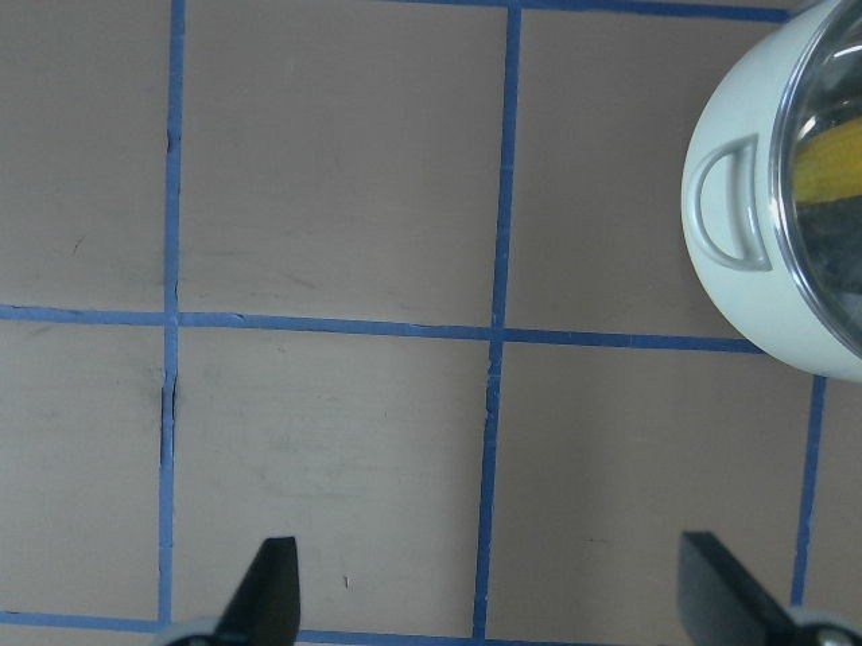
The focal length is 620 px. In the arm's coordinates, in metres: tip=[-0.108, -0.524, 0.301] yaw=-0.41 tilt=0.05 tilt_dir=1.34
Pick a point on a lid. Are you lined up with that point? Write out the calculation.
Lid: at (818, 128)
Spot straight below the gripper: (455, 380)
Error right in the picture ≈ 0.220 m
Error up in the picture ≈ 0.163 m
Picture right, in the arm's axes = (cos(yaw), sin(yaw)) = (cos(-0.41), sin(-0.41)) = (0.917, -0.399)
Picture up, in the arm's axes = (-sin(yaw), cos(yaw)) = (0.399, 0.917)
Move = error right × picture right + error up × picture up = 0.220 × (0.917, -0.399) + 0.163 × (0.399, 0.917) = (0.267, 0.062) m
Target = tip + move = (-0.108, -0.524) + (0.267, 0.062) = (0.159, -0.462) m
Distance to move = √(0.267² + 0.062²) = 0.274 m
Lined up (within 0.02 m)? 0.274 ≥ 0.02, so no
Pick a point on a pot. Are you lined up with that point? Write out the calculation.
Pot: at (773, 160)
Spot straight below the gripper: (455, 380)
Error right in the picture ≈ 0.159 m
Error up in the picture ≈ 0.131 m
Picture right, in the arm's axes = (cos(yaw), sin(yaw)) = (cos(-0.41), sin(-0.41)) = (0.917, -0.399)
Picture up, in the arm's axes = (-sin(yaw), cos(yaw)) = (0.399, 0.917)
Move = error right × picture right + error up × picture up = 0.159 × (0.917, -0.399) + 0.131 × (0.399, 0.917) = (0.198, 0.057) m
Target = tip + move = (-0.108, -0.524) + (0.198, 0.057) = (0.090, -0.467) m
Distance to move = √(0.198² + 0.057²) = 0.206 m
Lined up (within 0.02 m)? 0.206 ≥ 0.02, so no
